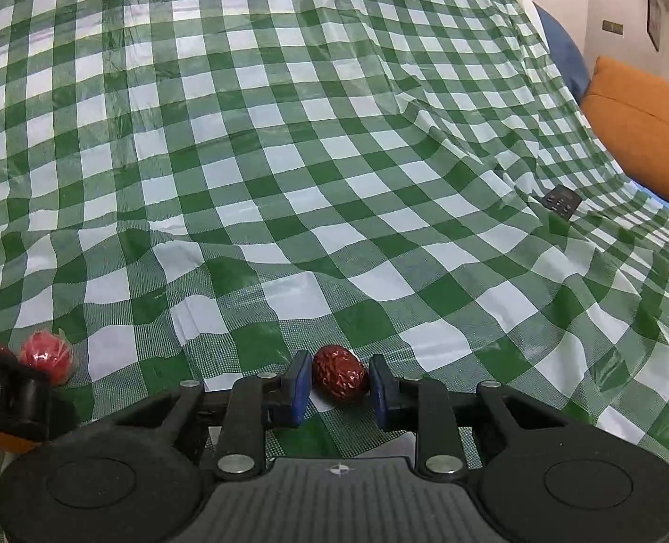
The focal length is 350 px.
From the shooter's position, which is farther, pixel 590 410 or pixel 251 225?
pixel 251 225

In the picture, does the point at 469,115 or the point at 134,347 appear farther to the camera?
the point at 469,115

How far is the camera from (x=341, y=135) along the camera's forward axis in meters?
0.35

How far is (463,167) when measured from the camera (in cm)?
33.0

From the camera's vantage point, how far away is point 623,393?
0.463 ft

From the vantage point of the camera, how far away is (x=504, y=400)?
80 mm

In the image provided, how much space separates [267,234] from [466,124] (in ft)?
1.09

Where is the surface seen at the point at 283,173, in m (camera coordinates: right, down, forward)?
(-0.047, -0.090, 0.314)

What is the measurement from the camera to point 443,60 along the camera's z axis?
1.496ft

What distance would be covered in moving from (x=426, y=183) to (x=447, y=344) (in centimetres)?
18.9

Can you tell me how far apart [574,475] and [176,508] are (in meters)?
0.07

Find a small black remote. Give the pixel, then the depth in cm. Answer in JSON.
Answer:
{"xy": [562, 200], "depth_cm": 37.4}

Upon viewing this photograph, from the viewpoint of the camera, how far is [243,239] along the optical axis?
256 mm

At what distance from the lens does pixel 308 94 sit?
36.3cm

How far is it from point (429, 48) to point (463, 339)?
472mm

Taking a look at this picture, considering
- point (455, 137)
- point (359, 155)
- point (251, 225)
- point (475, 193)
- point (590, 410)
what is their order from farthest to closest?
point (455, 137), point (359, 155), point (475, 193), point (251, 225), point (590, 410)

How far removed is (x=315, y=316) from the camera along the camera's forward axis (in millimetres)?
197

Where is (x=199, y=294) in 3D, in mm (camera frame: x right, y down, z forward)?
(-82, 14, 202)

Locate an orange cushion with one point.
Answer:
[656, 133]
